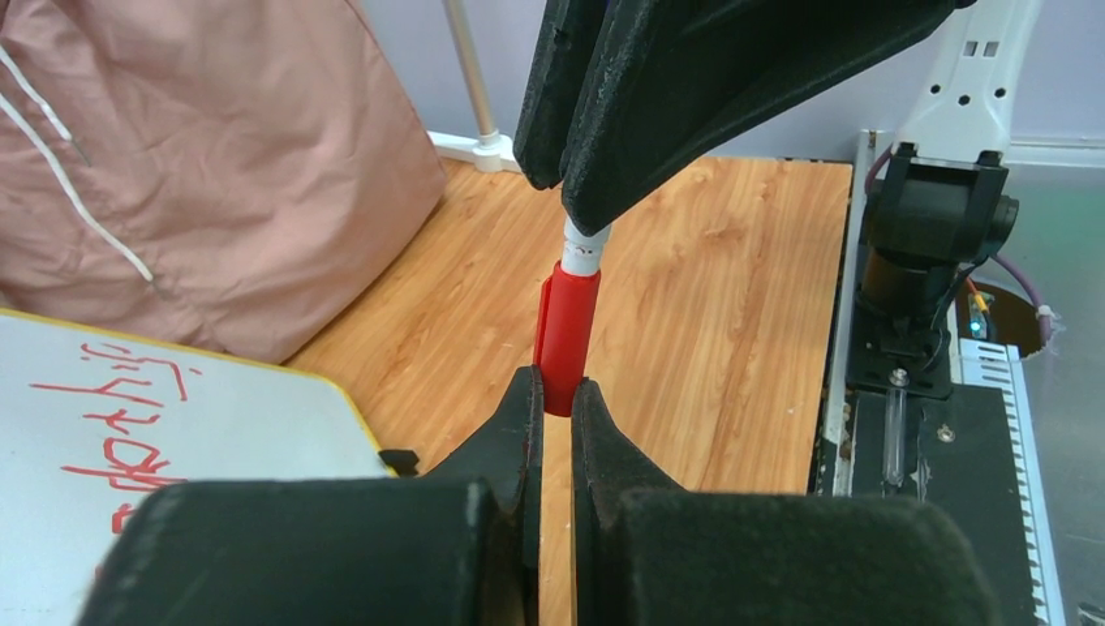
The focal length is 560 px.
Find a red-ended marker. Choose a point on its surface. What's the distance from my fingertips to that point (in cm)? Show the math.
Where the fingertips would meet: at (559, 388), depth: about 14.9 cm
Red-ended marker: at (570, 290), depth: about 12.4 cm
Forward = object depth - fingertip depth = 12.4 - 14.9 = -2.5 cm
Right of the fingertips: about 0.2 cm
Down from the fingertips: about -2.5 cm
Total distance = sqrt(forward^2 + right^2 + down^2) = sqrt((-2.5)^2 + 0.2^2 + (-2.5)^2) = 3.5 cm
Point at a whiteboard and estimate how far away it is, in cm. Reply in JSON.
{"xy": [136, 414], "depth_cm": 31.4}
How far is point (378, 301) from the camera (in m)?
0.60
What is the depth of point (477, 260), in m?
0.63
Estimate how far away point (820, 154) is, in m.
0.73
